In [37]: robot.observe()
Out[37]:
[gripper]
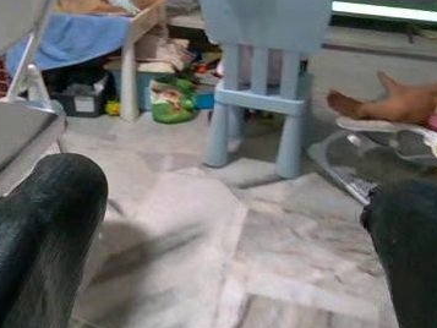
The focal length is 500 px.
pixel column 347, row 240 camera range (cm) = 137
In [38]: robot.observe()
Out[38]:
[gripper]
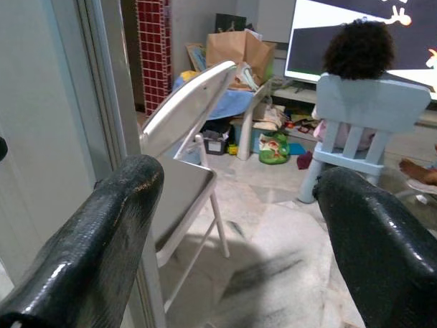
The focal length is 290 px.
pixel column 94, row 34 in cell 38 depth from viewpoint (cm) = 21
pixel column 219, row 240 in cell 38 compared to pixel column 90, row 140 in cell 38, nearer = pixel column 90, row 140 in cell 38
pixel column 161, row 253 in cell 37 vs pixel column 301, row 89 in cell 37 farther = pixel column 301, row 89 in cell 37
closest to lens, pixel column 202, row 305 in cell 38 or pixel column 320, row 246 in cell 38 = pixel column 202, row 305 in cell 38
